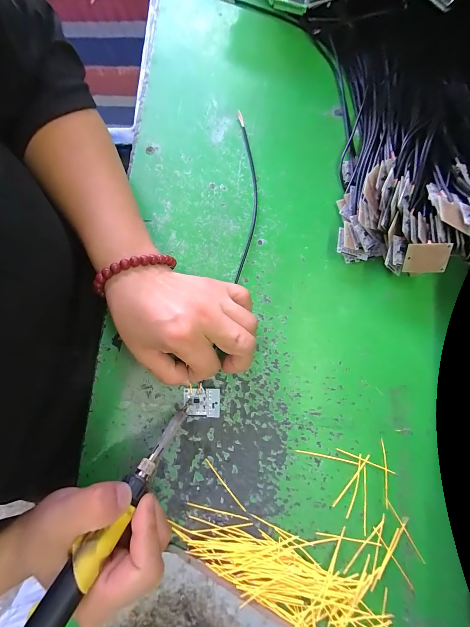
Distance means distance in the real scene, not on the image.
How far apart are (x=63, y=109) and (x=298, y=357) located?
0.284 metres

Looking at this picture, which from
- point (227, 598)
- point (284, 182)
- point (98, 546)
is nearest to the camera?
point (98, 546)

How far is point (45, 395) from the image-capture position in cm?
23.7

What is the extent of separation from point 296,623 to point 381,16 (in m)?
0.562

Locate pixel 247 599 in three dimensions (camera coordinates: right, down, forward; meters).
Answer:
(0.010, 0.221, 0.212)

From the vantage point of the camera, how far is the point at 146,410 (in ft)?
0.804

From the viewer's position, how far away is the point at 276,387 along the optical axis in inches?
9.70

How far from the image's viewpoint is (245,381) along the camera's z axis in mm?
248

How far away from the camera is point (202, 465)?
0.239 m

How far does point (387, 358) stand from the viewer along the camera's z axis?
250mm

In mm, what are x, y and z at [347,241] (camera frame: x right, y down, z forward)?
(102, -65, 250)

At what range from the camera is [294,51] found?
0.308 meters

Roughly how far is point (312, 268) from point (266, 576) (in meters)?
0.259

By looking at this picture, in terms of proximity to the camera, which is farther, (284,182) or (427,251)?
(284,182)

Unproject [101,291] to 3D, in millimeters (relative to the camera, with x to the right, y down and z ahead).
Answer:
(-110, -18, 225)

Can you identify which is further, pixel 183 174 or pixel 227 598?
pixel 183 174

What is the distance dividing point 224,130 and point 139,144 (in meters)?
0.092

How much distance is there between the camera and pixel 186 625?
0.208m

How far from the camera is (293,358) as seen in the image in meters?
0.251

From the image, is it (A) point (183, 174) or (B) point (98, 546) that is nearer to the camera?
(B) point (98, 546)

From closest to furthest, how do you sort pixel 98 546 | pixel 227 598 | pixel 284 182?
pixel 98 546, pixel 227 598, pixel 284 182

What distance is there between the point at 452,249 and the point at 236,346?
0.655 ft

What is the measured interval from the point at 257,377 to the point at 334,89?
12.50 inches
